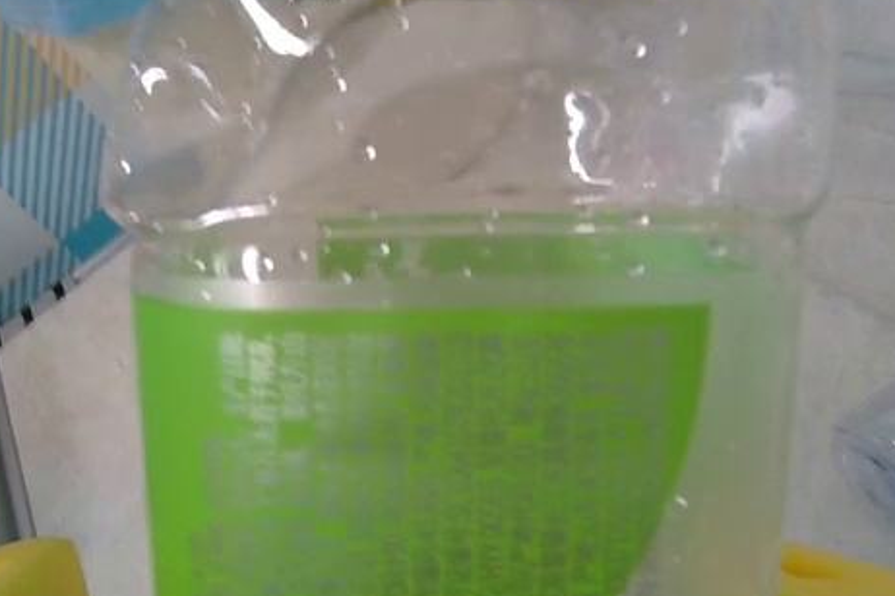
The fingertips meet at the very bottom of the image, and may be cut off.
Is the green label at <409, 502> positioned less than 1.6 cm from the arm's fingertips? No.
